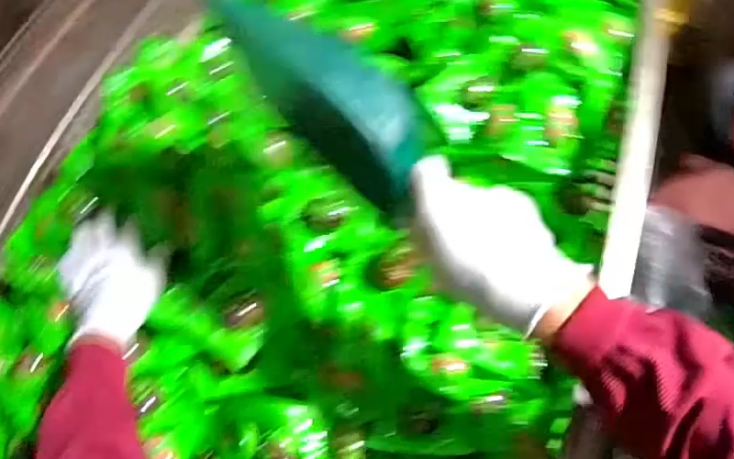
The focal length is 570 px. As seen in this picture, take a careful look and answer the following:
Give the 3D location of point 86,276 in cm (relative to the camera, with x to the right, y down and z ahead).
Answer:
(-27.8, 4.0, 50.7)

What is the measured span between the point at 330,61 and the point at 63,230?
1.269ft

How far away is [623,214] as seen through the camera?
0.469 m

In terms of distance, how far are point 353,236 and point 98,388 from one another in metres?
0.309

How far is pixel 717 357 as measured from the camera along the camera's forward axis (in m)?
0.285

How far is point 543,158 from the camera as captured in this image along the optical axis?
1.899 feet

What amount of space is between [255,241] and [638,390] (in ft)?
1.330

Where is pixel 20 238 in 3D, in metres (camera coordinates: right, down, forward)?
(-0.417, -0.001, 0.586)

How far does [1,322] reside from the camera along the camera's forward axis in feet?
1.785

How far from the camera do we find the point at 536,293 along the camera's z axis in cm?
32.5

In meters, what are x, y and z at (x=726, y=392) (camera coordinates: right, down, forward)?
(0.211, 0.091, 0.271)

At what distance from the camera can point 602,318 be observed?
30.9 cm

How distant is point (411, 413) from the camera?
446 millimetres

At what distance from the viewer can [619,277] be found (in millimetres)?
442

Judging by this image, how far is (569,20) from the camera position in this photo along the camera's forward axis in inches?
23.51
